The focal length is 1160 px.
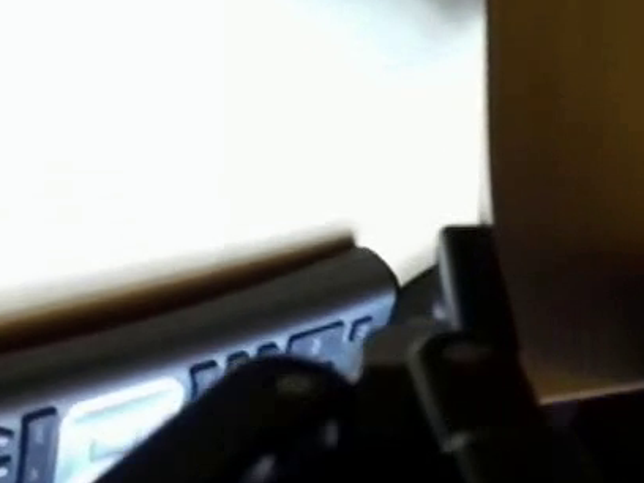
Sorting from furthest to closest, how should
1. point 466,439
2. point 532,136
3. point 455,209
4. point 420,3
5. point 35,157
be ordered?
point 455,209, point 420,3, point 35,157, point 532,136, point 466,439

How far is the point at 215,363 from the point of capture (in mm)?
307

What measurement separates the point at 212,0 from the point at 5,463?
11.9cm

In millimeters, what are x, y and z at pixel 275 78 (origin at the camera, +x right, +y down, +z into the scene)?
(-12, -42, 295)

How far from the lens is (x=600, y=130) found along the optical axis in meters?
0.145

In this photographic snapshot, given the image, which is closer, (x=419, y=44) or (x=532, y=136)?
(x=532, y=136)

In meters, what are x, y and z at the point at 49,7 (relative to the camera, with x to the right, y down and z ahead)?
(-0.057, -0.049, 0.243)

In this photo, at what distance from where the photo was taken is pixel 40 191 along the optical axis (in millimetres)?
272

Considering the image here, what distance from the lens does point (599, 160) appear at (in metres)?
0.147

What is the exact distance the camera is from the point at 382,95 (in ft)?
1.061

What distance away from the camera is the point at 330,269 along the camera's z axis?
1.124 ft

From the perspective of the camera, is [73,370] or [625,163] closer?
[625,163]

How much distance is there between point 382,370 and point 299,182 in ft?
0.640

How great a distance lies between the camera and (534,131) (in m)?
0.145

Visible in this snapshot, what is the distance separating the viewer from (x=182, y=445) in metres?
0.112

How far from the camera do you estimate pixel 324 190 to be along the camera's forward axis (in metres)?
0.333

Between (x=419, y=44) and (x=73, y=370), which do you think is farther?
(x=419, y=44)

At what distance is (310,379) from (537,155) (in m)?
0.045

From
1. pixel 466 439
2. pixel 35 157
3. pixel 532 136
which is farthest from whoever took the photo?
pixel 35 157

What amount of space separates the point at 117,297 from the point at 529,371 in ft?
0.563

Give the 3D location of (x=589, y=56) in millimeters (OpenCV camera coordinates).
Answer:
(33, -23, 140)

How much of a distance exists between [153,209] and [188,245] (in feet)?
0.066

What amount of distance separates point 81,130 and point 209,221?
0.180 feet
